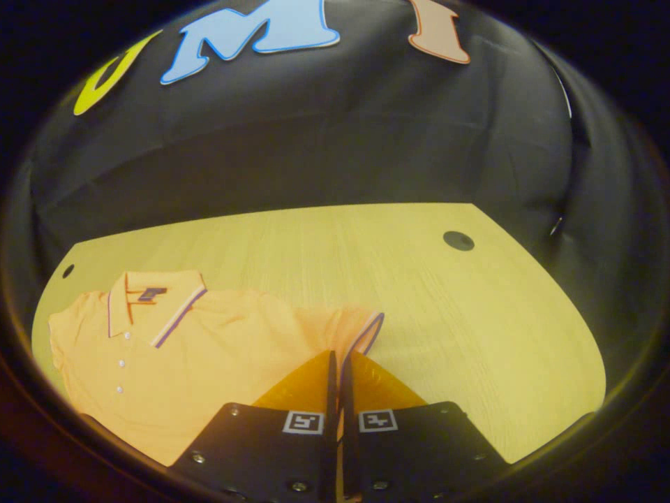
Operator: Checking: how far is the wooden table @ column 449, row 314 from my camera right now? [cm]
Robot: 21.0 centimetres.
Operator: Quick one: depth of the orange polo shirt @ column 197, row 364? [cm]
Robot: 15.3 centimetres.
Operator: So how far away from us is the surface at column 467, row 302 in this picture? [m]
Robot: 0.220 metres.
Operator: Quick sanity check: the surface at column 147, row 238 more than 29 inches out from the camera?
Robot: No.
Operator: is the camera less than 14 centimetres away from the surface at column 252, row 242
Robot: No.
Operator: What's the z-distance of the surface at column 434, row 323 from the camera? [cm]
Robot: 20.3 centimetres.
